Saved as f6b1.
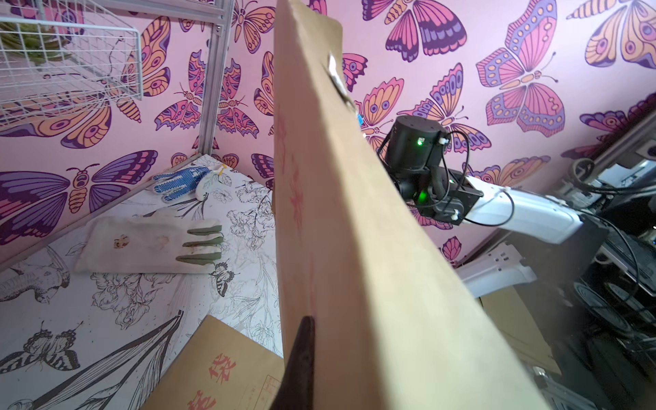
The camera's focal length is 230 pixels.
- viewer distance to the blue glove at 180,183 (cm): 66.3
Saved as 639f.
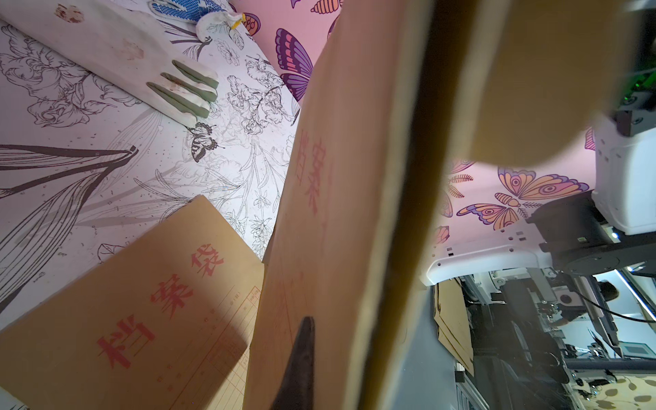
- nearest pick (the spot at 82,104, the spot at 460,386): spot at 82,104
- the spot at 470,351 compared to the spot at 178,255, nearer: spot at 178,255
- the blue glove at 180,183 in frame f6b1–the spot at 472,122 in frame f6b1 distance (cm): 82.0
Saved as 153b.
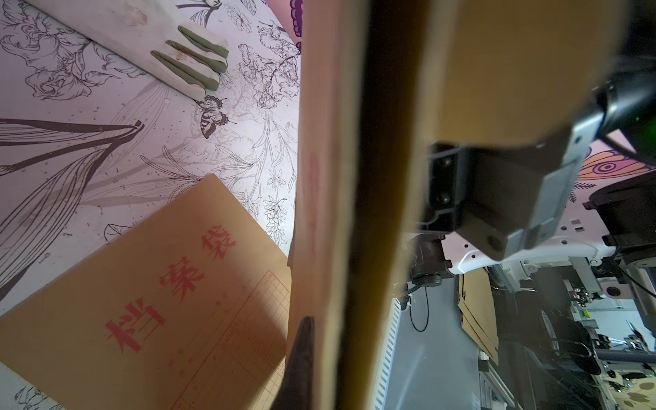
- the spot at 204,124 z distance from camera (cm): 36.0
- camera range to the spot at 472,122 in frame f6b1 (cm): 61.6
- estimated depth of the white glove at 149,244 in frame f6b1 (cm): 51.0
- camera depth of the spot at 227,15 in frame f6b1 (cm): 62.4
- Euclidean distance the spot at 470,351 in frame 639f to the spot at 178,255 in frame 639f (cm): 103.7
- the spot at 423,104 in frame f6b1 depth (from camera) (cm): 62.5
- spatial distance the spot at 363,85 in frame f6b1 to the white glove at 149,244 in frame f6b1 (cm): 64.6
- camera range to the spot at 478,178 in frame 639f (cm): 64.6
